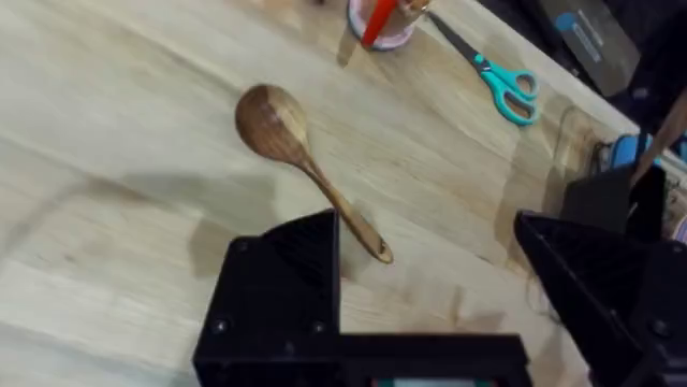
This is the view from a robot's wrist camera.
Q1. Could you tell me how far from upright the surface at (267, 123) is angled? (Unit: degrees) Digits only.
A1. 87

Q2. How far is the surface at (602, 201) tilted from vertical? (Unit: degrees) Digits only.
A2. 12

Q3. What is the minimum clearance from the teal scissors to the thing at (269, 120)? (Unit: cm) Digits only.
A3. 23.6

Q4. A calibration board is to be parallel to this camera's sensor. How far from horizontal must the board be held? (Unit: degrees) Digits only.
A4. 23

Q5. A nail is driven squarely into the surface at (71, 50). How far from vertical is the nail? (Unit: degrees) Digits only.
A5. 0

